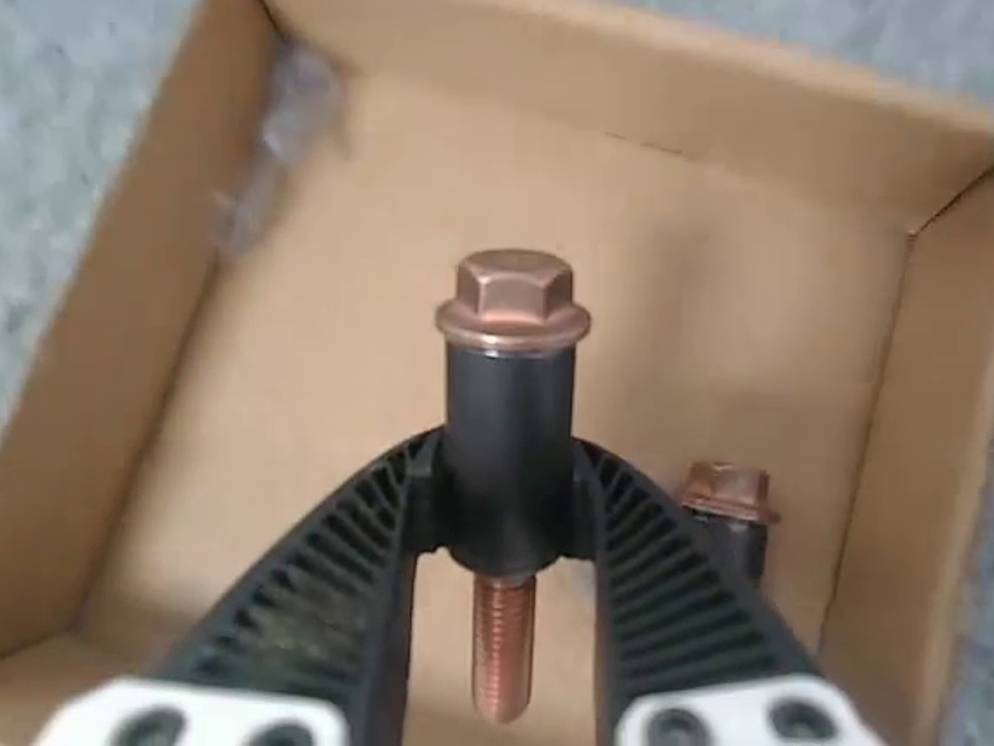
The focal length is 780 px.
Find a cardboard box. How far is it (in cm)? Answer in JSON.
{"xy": [647, 75], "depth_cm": 17.4}
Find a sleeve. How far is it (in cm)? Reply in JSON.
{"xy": [504, 406], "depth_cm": 10.9}
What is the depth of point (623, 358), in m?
0.184
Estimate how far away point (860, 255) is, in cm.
19.1
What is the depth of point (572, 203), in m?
0.195
